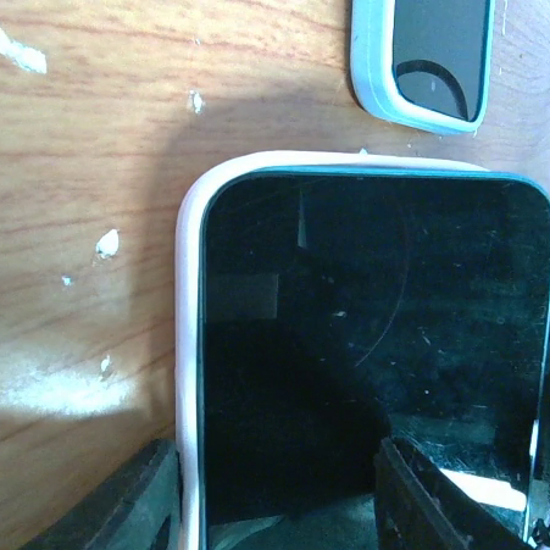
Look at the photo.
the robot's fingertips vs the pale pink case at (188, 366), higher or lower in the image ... lower
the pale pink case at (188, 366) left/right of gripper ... left
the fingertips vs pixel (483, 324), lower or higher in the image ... lower
